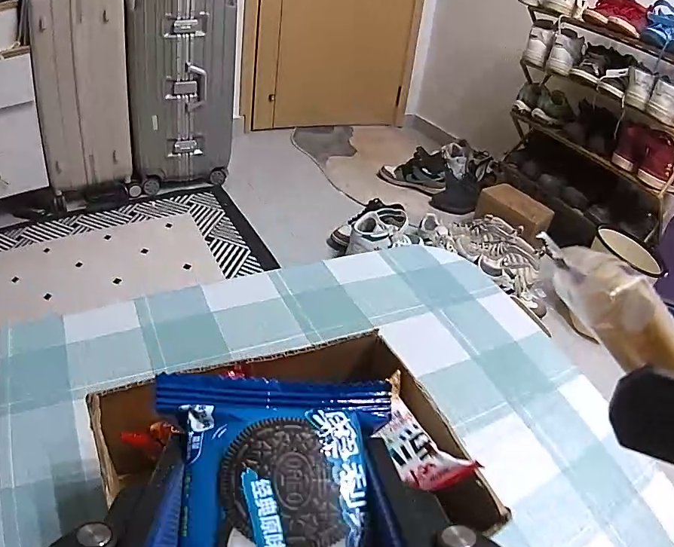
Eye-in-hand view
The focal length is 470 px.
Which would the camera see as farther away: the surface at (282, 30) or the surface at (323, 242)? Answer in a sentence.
Of the surface at (282, 30) and the surface at (323, 242), the more remote from the camera is the surface at (282, 30).

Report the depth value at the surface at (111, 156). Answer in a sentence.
The distance from the camera to the surface at (111, 156) is 141 centimetres.

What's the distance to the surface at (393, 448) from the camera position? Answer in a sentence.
The camera depth at the surface at (393, 448) is 27 centimetres.

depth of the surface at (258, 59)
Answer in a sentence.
Seen from the camera, the surface at (258, 59) lies at a depth of 198 centimetres.

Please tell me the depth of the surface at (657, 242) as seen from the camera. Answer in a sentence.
The camera sees the surface at (657, 242) at a depth of 128 centimetres.

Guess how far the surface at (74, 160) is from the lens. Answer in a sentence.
In camera coordinates, the surface at (74, 160) has a depth of 134 centimetres.

